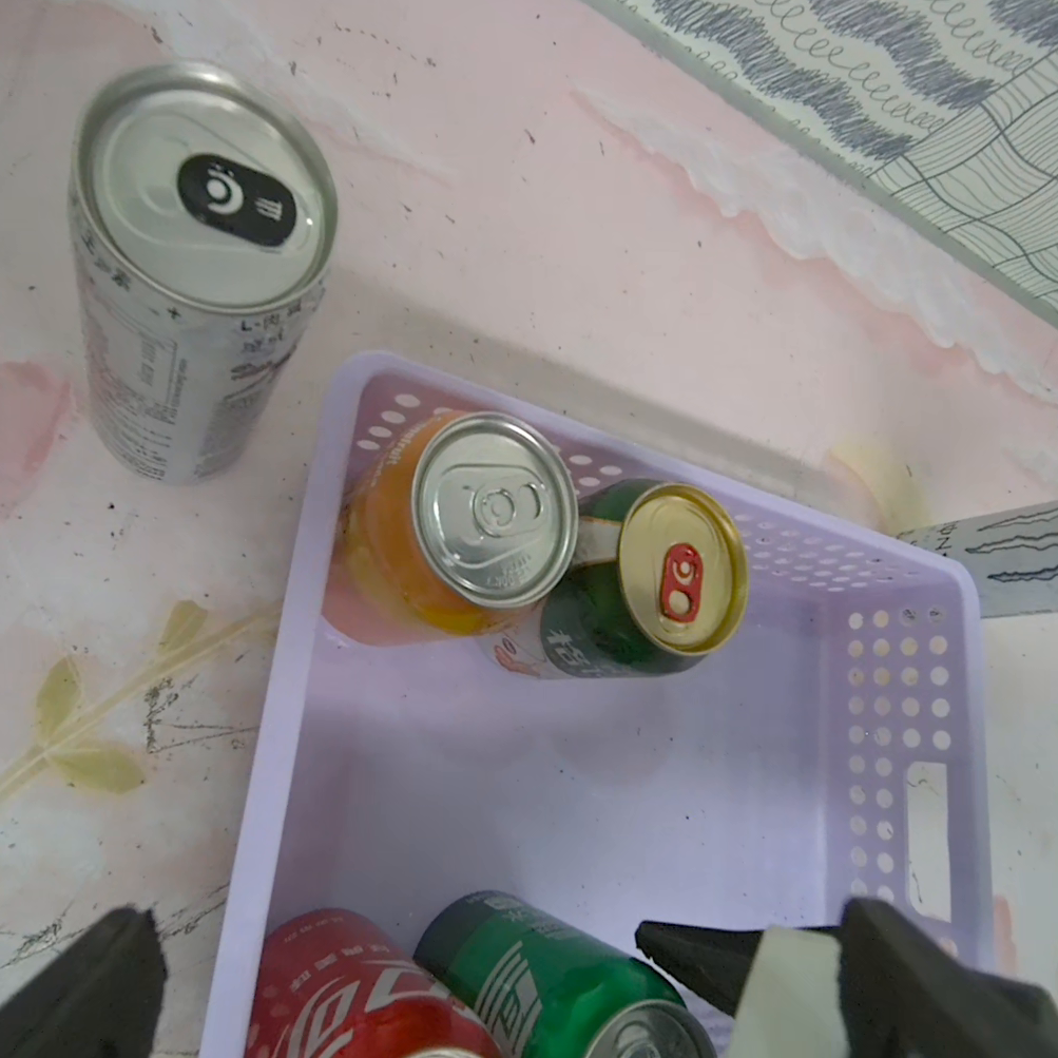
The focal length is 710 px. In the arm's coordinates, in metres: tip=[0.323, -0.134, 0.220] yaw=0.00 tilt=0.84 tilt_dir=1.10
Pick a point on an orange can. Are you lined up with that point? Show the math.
Orange can: pixel (463, 520)
Going straight down, the gripper lands at: (254, 815)
Gap right in the image ≈ 0.032 m
Gap up in the image ≈ 0.082 m
Image right, in the arm's axes = (cos(yaw), sin(yaw)) = (cos(0.00), sin(0.00)) = (1.000, 0.000)
Image up, in the arm's axes = (-sin(yaw), cos(yaw)) = (0.000, 1.000)
Move = gap right · image right + gap up · image up = 0.032 · (1.000, 0.000) + 0.082 · (0.000, 1.000) = (0.032, 0.082) m
Target = tip + move = (0.323, -0.134) + (0.032, 0.082) = (0.355, -0.052) m
Distance to move = √(0.032² + 0.082²) = 0.088 m
Lined up (within 0.02 m)? 0.088 ≥ 0.02, so no
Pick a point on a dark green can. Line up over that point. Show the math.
Dark green can: pixel (649, 584)
Going straight down, the gripper lands at: (254, 815)
Gap right in the image ≈ 0.099 m
Gap up in the image ≈ 0.071 m
Image right, in the arm's axes = (cos(yaw), sin(yaw)) = (cos(0.00), sin(0.00)) = (1.000, 0.000)
Image up, in the arm's axes = (-sin(yaw), cos(yaw)) = (0.000, 1.000)
Move = gap right · image right + gap up · image up = 0.099 · (1.000, 0.000) + 0.071 · (0.000, 1.000) = (0.099, 0.071) m
Target = tip + move = (0.323, -0.134) + (0.099, 0.071) = (0.422, -0.063) m
Distance to move = √(0.099² + 0.071²) = 0.122 m
Already lined up (within 0.02 m)? 0.122 ≥ 0.02, so no
